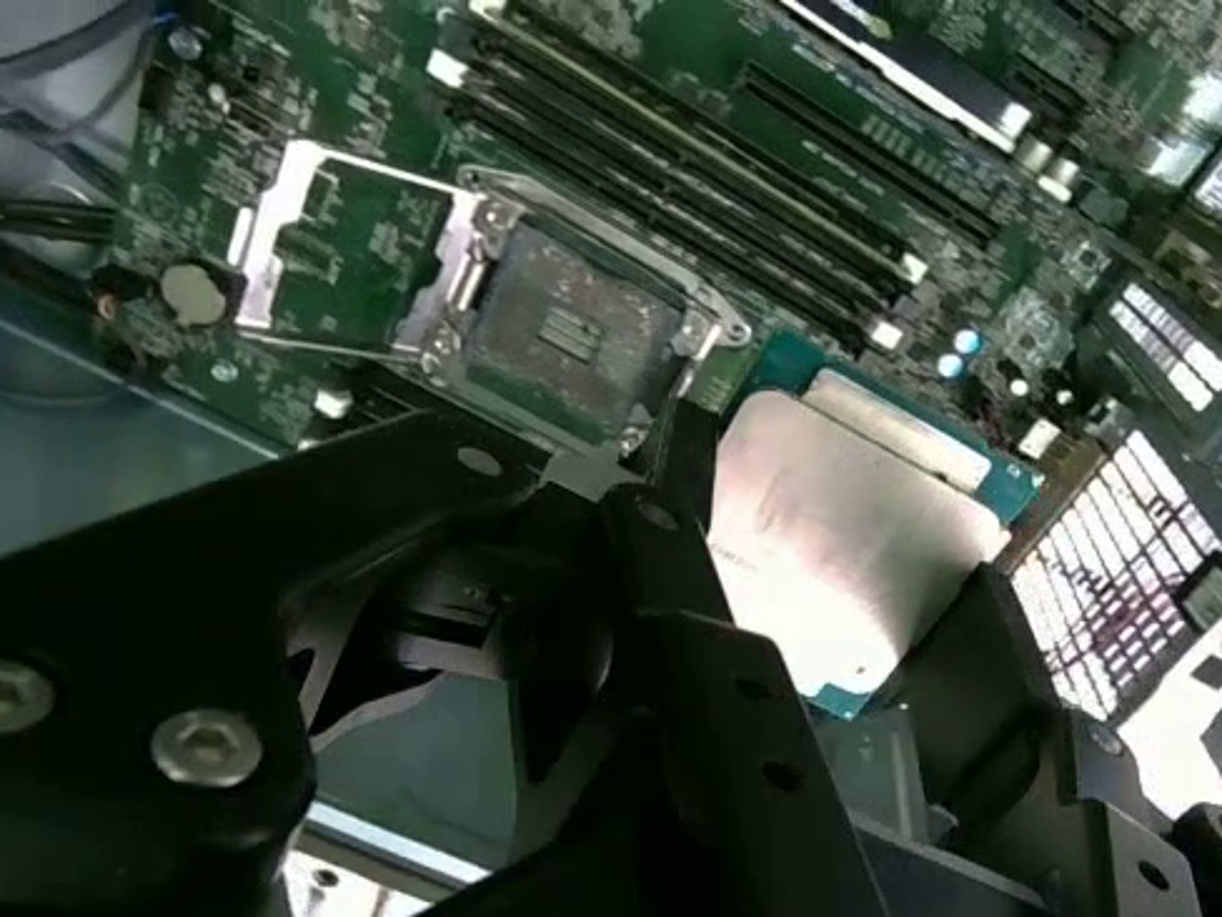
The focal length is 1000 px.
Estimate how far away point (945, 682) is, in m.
0.150
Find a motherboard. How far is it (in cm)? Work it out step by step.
Location: (549, 219)
Edge pixels: (118, 227), (1120, 227)
Apparent size = 1120 − 118 = 1002 px
Physical size ≈ 32.0 cm
Distance = focal length × physical size ÷ apparent size = 1000 × 32.0 ÷ 1002 = 31.9 cm
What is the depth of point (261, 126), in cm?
29.5
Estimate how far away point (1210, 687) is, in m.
0.215
